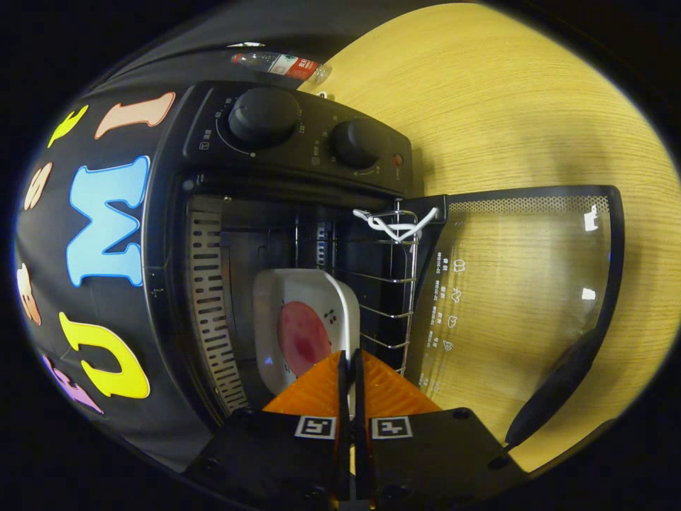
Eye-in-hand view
Could you estimate how far the small red light at (398, 160) is from the camera? Use a full sentence. -> The estimated depth of the small red light at (398, 160) from the camera is 15.8 centimeters.
Could you estimate how far the point at (499, 343) is from the camera? Use a full sentence. -> The estimated depth of the point at (499, 343) from the camera is 13.1 centimeters.
Could you estimate how far the point at (518, 223) is from the camera? Use a full sentence. -> The estimated depth of the point at (518, 223) from the camera is 12.5 centimeters.
Could you estimate how far the point at (465, 257) is from the camera? Use a full sentence. -> The estimated depth of the point at (465, 257) from the camera is 15.9 centimeters.
Could you estimate how far the point at (455, 162) is from the camera? Use a full sentence. -> The estimated depth of the point at (455, 162) from the camera is 16.2 centimeters.
